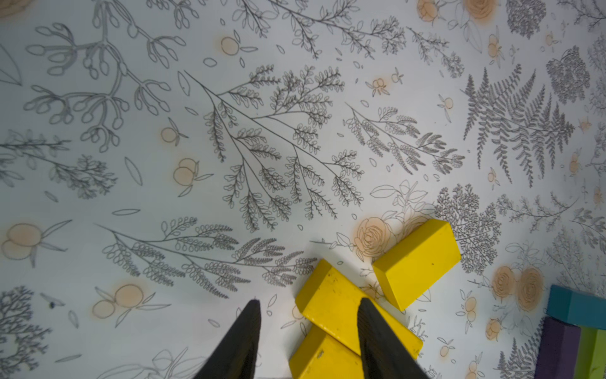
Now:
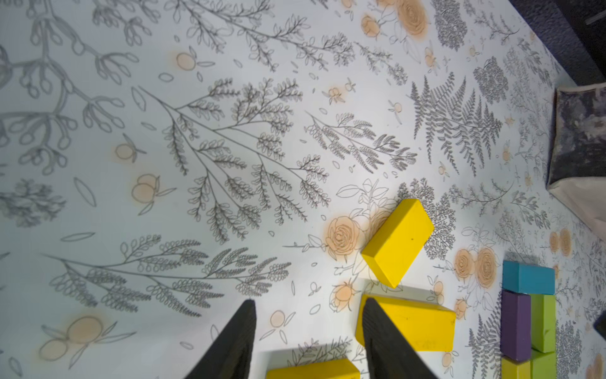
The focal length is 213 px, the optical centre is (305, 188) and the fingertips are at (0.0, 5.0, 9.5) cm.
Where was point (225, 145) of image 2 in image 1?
[262, 134]
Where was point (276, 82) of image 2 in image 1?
[317, 70]
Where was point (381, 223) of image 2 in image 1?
[414, 229]
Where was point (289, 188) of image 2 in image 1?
[322, 183]
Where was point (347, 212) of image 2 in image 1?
[380, 214]
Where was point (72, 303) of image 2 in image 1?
[119, 271]
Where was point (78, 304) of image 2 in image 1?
[124, 272]
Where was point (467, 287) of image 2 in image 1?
[504, 308]
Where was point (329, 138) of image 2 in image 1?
[368, 133]
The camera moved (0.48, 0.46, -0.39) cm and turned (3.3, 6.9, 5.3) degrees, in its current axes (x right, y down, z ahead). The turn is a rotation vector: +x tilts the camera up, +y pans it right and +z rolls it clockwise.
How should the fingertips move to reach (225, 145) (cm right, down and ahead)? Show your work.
Same point in image 1: (262, 134)
Lens distortion: small
With the camera's turn undone = (262, 134) rotated by (-3.3, -6.9, -5.3) degrees = (231, 151)
Shift in x = 231 - 225 = 6 px, too small to triangulate
Estimated depth ≈ 12.3 cm
Right of the camera ≈ -4.6 cm
Down from the camera ≈ -2.3 cm
Offset = (right, down, depth) - fingertips = (-4.6, -2.3, 12.3) - (0.0, 5.0, 9.5) = (-4.6, -7.3, 2.8) cm
Would the fingertips close on that exact spot? no
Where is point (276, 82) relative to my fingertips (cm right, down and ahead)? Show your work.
Same point in image 1: (317, 70)
Lens distortion: small
With the camera's turn undone = (317, 70) rotated by (-3.3, -6.9, -5.3) degrees = (281, 86)
Shift in x = 281 - 276 = 5 px, too small to triangulate
Estimated depth ≈ 13.8 cm
Right of the camera ≈ -1.9 cm
Down from the camera ≈ -6.4 cm
Offset = (right, down, depth) - fingertips = (-1.9, -6.4, 13.8) - (0.0, 5.0, 9.5) = (-1.9, -11.4, 4.3) cm
Would the fingertips close on that exact spot? no
